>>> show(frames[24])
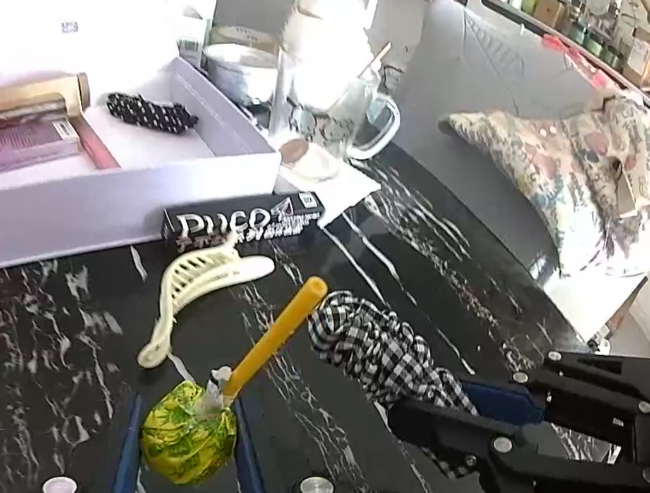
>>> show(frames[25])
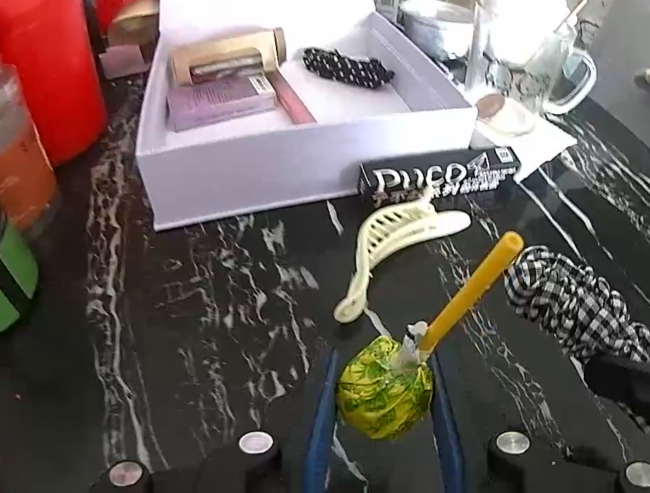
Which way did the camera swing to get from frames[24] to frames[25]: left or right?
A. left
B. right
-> A
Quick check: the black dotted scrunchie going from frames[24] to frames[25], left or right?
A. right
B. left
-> A
